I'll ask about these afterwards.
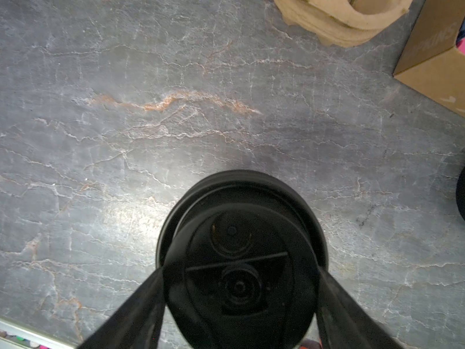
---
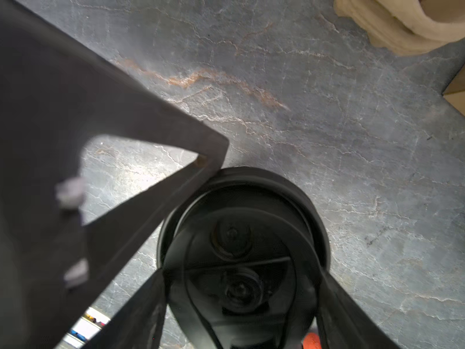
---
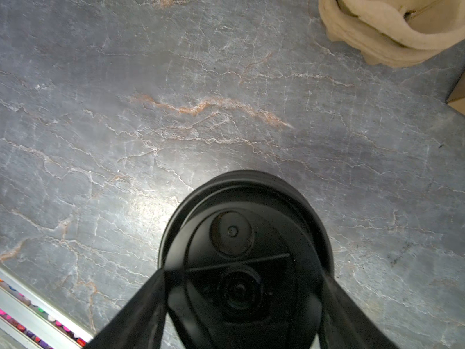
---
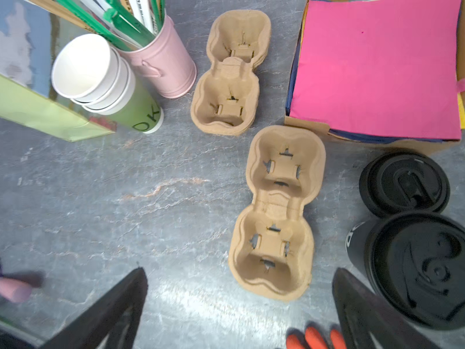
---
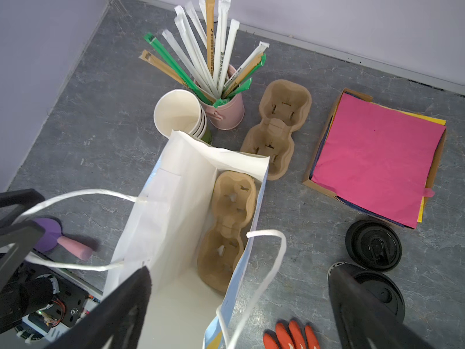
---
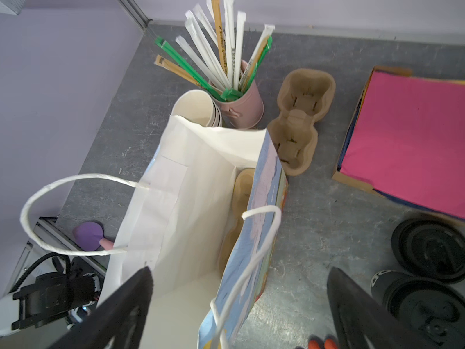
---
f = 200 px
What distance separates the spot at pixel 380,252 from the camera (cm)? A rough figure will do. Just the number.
34
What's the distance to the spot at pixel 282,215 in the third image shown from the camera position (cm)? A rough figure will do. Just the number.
8
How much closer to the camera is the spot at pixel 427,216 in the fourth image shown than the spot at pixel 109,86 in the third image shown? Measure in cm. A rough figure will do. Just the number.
5
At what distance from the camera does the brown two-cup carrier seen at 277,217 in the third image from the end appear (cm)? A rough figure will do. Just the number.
27
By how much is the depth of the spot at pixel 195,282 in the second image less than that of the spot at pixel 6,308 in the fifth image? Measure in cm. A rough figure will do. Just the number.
28
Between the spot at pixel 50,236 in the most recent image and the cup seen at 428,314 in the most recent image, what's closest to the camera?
cup seen at 428,314 in the most recent image
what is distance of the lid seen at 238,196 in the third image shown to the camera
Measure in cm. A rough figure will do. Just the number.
9
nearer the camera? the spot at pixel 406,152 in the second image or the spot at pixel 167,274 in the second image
spot at pixel 167,274 in the second image
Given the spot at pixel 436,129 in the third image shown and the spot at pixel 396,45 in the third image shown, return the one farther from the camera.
spot at pixel 436,129 in the third image shown
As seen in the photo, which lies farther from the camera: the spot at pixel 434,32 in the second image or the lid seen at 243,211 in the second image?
spot at pixel 434,32 in the second image
